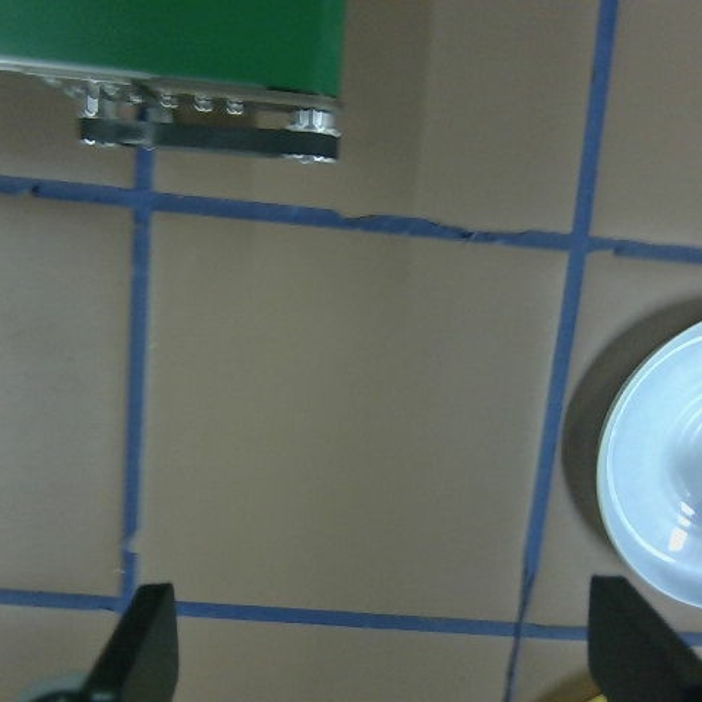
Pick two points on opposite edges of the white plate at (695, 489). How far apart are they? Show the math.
Actual size ≈ 17.2 cm
Endpoints: (695, 326), (695, 604)
Size in pixels = 604 - 326 = 278 px
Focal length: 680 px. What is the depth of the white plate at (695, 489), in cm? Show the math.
Distance = focal length * actual size / size in pixels = 680 * 17.2 / 278 = 42.1 cm
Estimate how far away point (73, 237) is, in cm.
37.1
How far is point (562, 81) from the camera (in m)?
0.365
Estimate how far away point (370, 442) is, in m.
0.400
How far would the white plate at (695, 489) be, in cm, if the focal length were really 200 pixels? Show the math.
Distance = focal length * actual size / size in pixels = 200 * 17.2 / 278 = 12.4 cm
